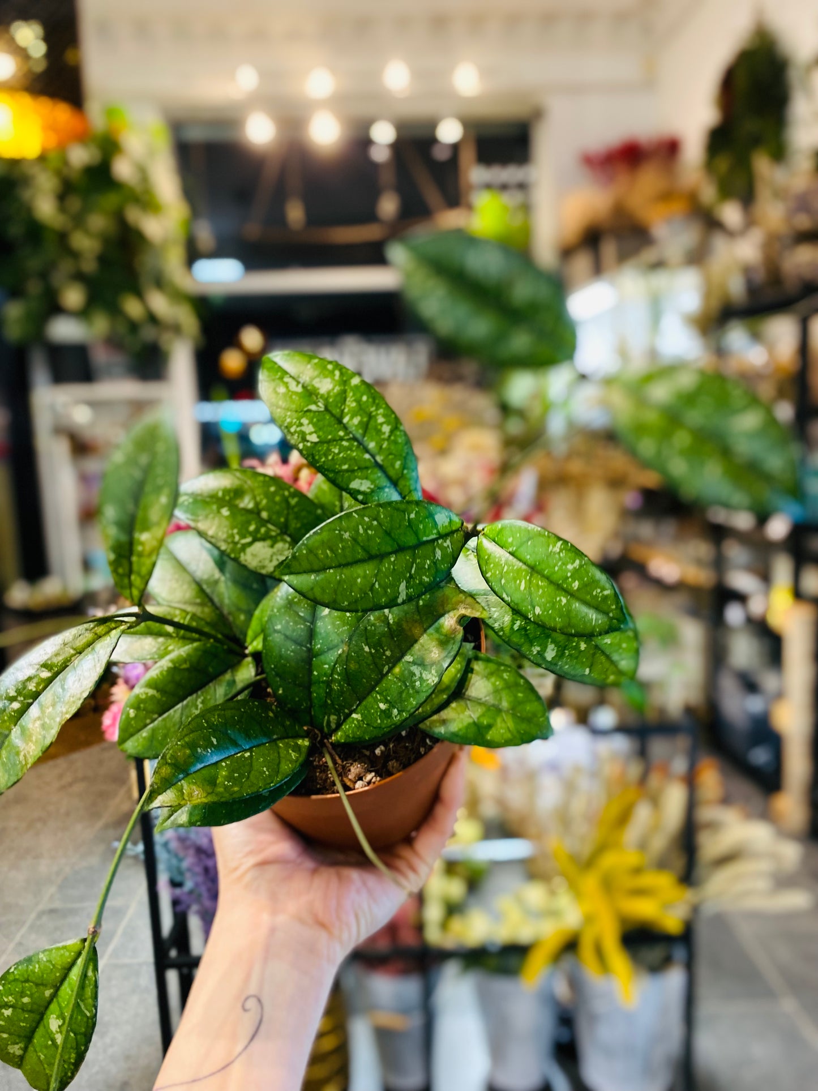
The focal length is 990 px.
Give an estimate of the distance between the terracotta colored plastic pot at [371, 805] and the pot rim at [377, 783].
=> ~2.1 centimeters
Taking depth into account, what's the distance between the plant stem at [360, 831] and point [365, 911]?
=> ~16.9 centimeters
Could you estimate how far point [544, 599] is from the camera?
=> ~41.9 centimeters
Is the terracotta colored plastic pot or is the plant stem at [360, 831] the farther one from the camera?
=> the terracotta colored plastic pot
